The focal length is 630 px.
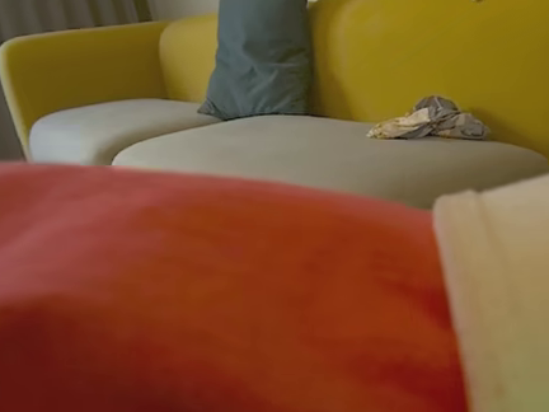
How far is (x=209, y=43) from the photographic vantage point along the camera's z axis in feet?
7.54

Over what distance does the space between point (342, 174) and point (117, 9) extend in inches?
115.36

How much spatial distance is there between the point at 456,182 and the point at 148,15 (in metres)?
3.07

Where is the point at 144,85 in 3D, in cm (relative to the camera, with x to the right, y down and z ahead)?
(-53.7, -50.8, 285.5)

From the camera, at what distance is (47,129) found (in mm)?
2450

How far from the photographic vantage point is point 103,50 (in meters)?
2.79

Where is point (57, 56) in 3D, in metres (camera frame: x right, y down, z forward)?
(-0.853, -0.600, 2.767)

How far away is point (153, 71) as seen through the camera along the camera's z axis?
2.85 meters

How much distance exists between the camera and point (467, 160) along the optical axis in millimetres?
1009

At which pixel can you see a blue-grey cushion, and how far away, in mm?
[259, 38], 1779 mm

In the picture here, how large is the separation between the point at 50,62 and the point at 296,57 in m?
1.40

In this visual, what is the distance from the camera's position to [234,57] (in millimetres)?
1866

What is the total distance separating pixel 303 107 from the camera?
1733 mm

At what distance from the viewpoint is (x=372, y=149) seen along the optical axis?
3.700ft
